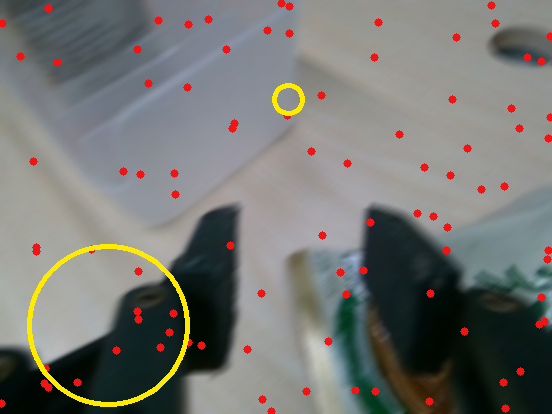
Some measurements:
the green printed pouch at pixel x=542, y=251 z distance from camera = 18.0 cm
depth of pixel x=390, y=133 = 24.9 cm
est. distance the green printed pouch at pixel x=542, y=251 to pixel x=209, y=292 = 17.5 cm
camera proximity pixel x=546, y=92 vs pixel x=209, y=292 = pixel x=209, y=292
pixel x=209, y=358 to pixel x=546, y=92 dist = 28.5 cm
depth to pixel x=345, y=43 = 30.8 cm
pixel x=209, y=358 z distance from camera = 7.7 cm
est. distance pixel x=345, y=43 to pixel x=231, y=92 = 15.9 cm
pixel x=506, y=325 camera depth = 6.3 cm
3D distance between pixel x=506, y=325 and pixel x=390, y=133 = 20.2 cm
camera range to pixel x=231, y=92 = 19.3 cm
